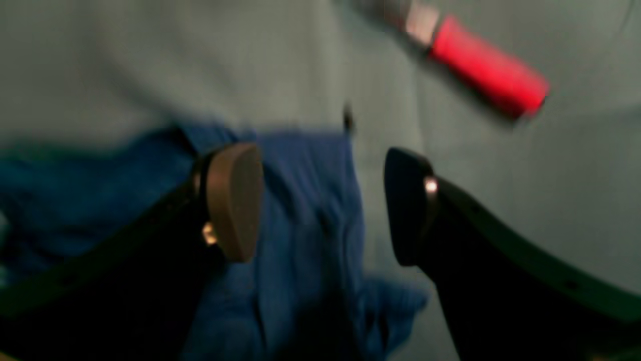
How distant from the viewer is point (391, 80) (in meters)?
0.185

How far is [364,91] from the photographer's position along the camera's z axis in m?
0.186

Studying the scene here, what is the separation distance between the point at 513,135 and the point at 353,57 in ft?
0.412

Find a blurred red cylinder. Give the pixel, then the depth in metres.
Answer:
(486, 60), 0.182 metres

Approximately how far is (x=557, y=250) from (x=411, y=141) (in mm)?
142

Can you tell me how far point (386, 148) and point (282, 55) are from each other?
3.66 inches

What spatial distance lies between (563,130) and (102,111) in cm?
32.1

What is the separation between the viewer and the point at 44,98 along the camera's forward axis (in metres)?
0.182

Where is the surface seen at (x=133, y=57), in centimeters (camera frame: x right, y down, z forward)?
(-12.3, -8.1, 17.8)

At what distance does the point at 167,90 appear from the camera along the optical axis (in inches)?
7.20

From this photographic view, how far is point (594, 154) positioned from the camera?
0.196 meters

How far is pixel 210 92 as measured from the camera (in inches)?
7.21

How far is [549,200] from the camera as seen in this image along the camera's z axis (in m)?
0.201

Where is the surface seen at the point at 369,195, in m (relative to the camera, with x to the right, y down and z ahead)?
(0.035, 0.010, 0.198)

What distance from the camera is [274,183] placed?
0.187 m

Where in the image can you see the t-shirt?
(300, 261)
